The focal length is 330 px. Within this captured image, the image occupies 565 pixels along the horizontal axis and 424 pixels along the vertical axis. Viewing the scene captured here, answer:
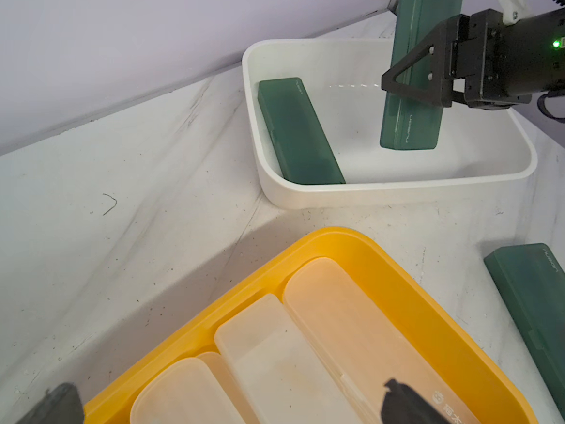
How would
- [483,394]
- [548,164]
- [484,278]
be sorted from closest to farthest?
[483,394] < [484,278] < [548,164]

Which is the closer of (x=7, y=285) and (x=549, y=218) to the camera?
(x=7, y=285)

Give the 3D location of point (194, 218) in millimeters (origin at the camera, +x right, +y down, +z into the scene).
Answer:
(-112, 8, 397)

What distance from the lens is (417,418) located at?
8.6cm

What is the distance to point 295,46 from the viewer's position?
0.488 meters

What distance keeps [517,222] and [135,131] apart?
541mm

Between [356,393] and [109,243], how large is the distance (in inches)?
11.81

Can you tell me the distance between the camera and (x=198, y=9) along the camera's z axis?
46.8cm

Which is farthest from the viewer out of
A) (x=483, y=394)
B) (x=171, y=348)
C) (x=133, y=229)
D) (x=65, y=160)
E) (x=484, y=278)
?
(x=484, y=278)

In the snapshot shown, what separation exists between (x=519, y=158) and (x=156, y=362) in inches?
19.19

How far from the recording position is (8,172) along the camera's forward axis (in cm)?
37.6

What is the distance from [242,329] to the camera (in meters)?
0.289

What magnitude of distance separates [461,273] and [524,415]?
16.9 centimetres

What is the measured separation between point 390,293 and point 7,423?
37.7 centimetres

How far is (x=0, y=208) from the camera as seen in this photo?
1.154 feet

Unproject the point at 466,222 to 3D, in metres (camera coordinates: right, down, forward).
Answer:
(0.242, 0.014, 0.476)

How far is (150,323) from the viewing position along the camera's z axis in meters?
0.328

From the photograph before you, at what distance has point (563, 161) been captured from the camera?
57.1cm

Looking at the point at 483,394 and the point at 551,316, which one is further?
the point at 551,316

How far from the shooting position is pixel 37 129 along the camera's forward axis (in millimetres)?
427

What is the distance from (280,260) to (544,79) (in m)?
0.248

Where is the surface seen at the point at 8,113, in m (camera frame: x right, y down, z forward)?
(-0.363, -0.123, 0.389)

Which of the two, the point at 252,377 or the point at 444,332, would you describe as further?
the point at 444,332
